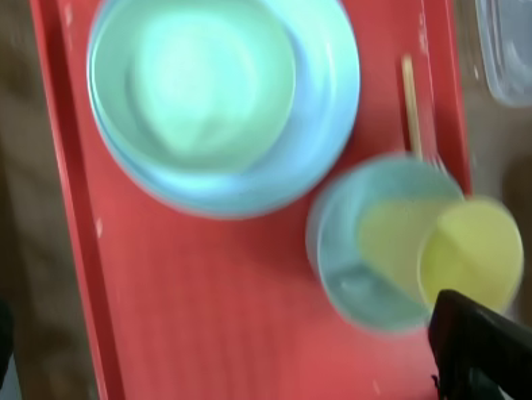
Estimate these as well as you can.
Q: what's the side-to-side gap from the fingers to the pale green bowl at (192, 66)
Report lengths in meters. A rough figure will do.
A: Left: 0.02 meters.
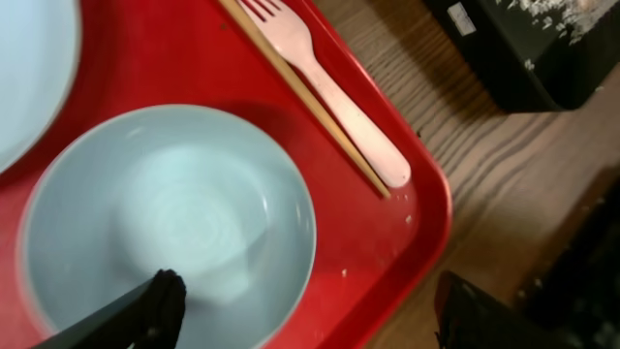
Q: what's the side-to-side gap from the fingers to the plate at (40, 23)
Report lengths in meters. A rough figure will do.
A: Left: 0.14 meters.
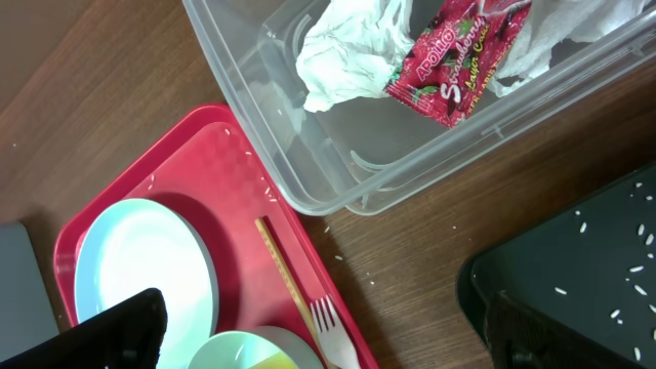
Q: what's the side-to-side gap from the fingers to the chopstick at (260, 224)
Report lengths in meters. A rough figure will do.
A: Left: 0.06 meters.
